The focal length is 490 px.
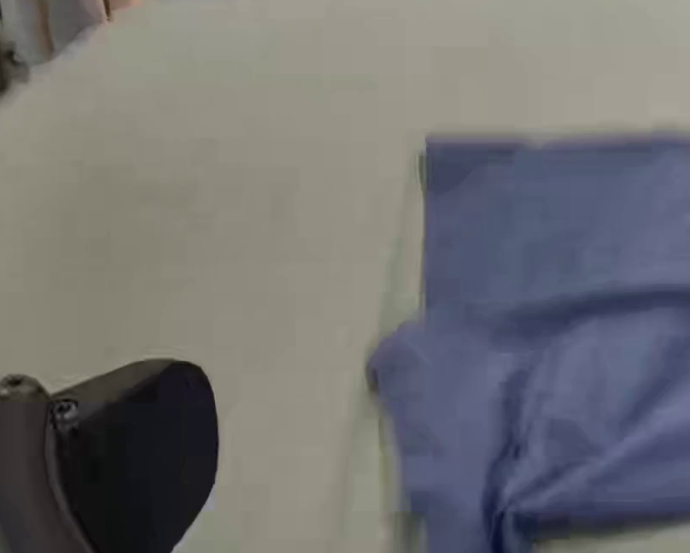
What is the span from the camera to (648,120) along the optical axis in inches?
15.25

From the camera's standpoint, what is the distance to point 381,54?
0.59m

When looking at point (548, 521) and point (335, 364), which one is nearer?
point (548, 521)

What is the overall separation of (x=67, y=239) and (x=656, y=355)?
0.47m

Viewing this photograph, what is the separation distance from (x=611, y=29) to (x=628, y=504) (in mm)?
636

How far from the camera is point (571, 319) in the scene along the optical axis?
0.26 meters

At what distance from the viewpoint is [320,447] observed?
10.08 inches

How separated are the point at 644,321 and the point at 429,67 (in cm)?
41.5

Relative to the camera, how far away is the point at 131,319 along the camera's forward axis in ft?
1.12

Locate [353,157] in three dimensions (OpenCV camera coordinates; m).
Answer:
(0.006, -0.106, 0.431)

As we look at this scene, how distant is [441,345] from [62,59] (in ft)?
3.27

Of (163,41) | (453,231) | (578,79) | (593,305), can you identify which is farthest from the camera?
(163,41)

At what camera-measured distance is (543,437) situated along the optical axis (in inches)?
8.81

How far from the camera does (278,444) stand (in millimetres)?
262

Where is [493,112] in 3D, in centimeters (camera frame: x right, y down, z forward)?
(14.4, -16.0, 44.3)

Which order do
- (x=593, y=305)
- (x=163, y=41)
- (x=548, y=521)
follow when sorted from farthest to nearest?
(x=163, y=41) > (x=593, y=305) > (x=548, y=521)

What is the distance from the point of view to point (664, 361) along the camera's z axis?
0.729 feet

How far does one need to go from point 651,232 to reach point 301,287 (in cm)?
24.1

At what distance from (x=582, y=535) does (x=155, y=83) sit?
710 millimetres

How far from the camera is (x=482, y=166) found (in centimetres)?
37.9

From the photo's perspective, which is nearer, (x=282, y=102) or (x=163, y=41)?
(x=282, y=102)

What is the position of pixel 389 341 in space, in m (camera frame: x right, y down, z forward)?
(0.024, 0.038, 0.284)
